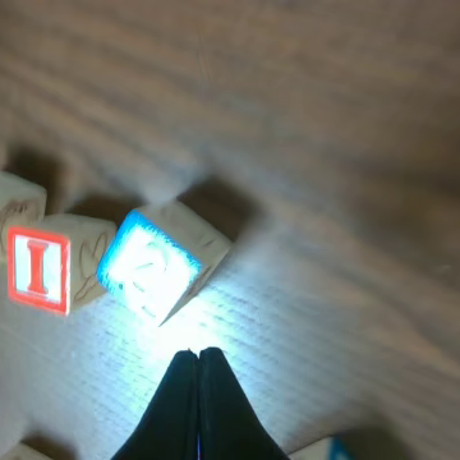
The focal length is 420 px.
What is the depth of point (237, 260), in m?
0.15
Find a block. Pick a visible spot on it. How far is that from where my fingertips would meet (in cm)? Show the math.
Where the fingertips would meet: pixel (191, 380), depth ≈ 9.5 cm
Block: pixel (166, 251), depth ≈ 13.0 cm
Forward = object depth − fingertip depth = 13.0 − 9.5 = 3.5 cm
Right of the fingertips ≈ -0.8 cm
Down from the fingertips ≈ -2.8 cm
Straight-line distance = √(forward² + right² + down²) = √(3.5² + (-0.8)² + (-2.8)²) = 4.6 cm
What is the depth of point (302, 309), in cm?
14.7
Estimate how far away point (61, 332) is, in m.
0.20
